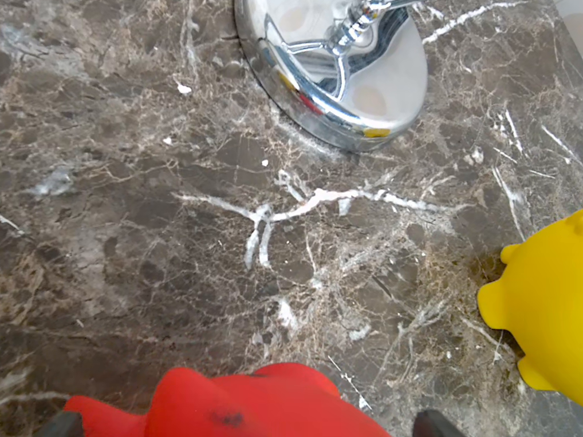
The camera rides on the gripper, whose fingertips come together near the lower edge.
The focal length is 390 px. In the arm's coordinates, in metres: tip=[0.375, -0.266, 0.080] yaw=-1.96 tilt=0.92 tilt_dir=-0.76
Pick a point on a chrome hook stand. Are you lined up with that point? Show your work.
Chrome hook stand: at (335, 52)
Going straight down, the gripper lands at: (244, 432)
Offset right in the picture ≈ 0.084 m
Offset up in the picture ≈ 0.183 m
Picture right, in the arm's axes = (cos(yaw), sin(yaw)) = (cos(-1.96), sin(-1.96)) = (-0.379, -0.925)
Picture up, in the arm's axes = (-sin(yaw), cos(yaw)) = (0.925, -0.379)
Move = offset right × picture right + offset up × picture up = 0.084 × (-0.379, -0.925) + 0.183 × (0.925, -0.379) = (0.137, -0.147) m
New position = tip + move = (0.375, -0.266) + (0.137, -0.147) = (0.512, -0.413) m
Distance to move = √(0.137² + (-0.147)²) = 0.201 m
Lined up (within 0.02 m)? 0.201 ≥ 0.02, so no
